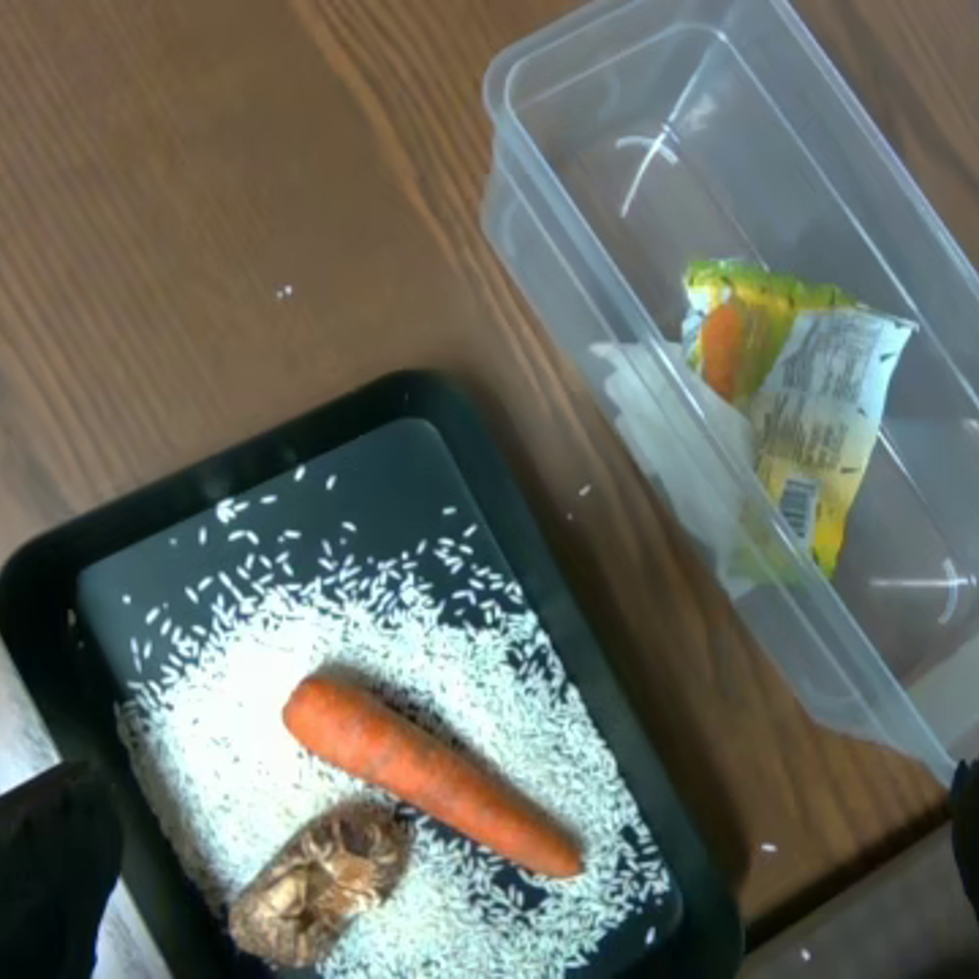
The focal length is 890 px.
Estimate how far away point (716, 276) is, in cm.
35.9
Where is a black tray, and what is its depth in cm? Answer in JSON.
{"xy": [428, 447], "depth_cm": 38.3}
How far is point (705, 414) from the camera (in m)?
0.32
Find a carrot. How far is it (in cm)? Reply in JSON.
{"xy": [344, 722], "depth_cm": 33.2}
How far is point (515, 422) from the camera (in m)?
0.40
